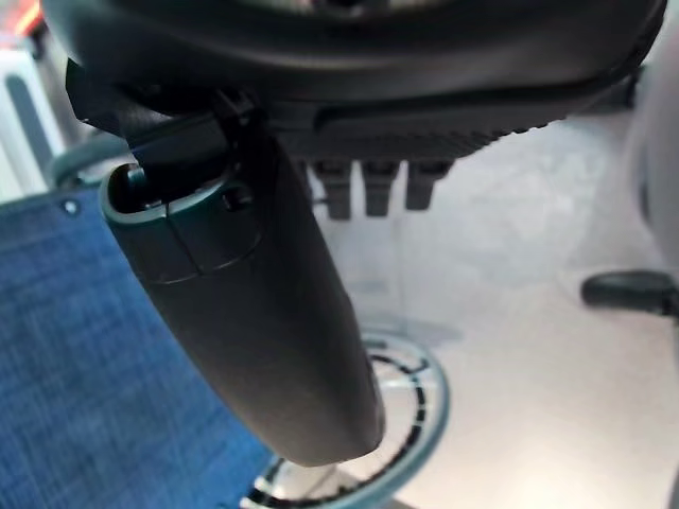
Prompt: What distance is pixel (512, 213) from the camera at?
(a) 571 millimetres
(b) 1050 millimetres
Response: a

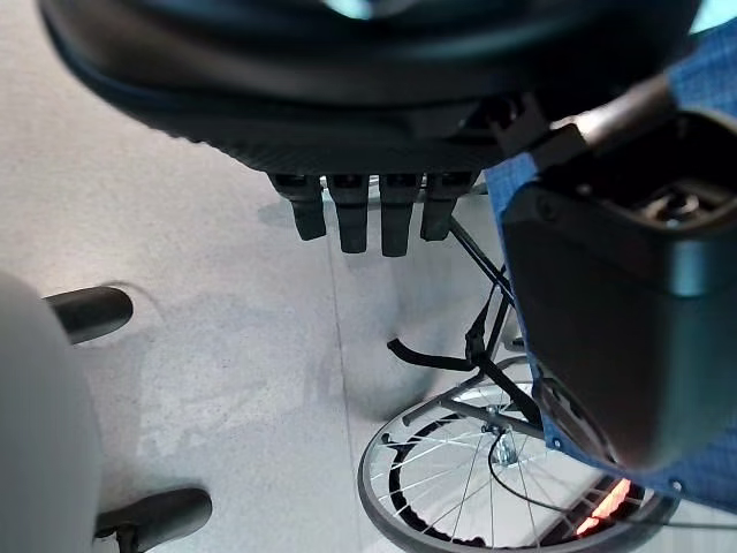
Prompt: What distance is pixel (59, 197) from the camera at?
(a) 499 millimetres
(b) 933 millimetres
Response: a

